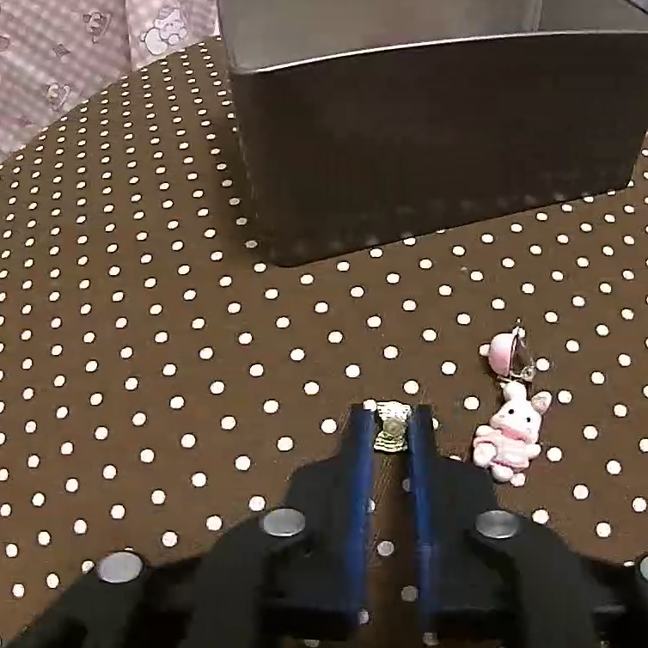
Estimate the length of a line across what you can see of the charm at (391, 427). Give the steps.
True span ≈ 1.3 cm
Opposite edges: (390, 452), (394, 401)
Span in pixels = sqrt((394 - 390)^2 + (452 - 401)^2) = 51 px
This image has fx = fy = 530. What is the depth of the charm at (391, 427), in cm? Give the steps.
Depth = focal length * true span / span in pixels = 530 * 1.3 / 51 = 13.5 cm
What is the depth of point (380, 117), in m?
0.133
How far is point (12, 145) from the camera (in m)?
0.745
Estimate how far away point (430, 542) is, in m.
0.076
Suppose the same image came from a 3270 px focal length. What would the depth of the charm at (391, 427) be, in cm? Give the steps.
Depth = focal length * true span / span in pixels = 3270 * 1.3 / 51 = 83.4 cm
